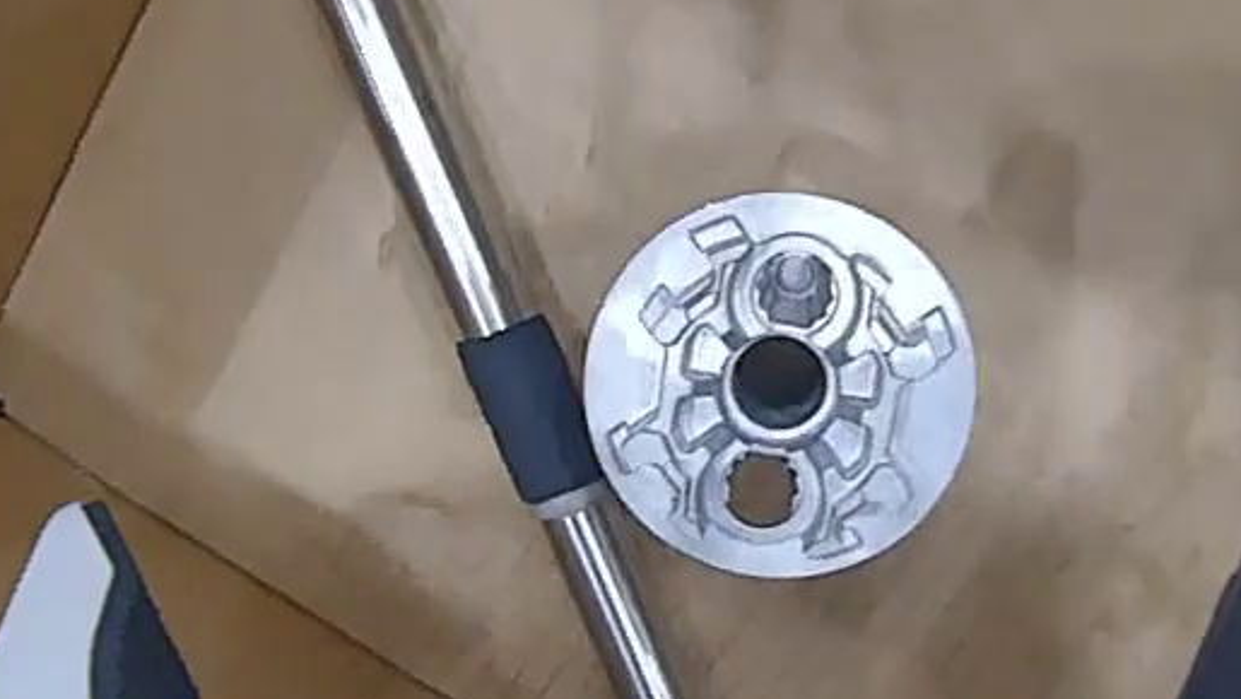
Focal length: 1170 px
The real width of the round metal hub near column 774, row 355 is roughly 6cm.
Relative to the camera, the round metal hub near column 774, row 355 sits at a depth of 19cm.
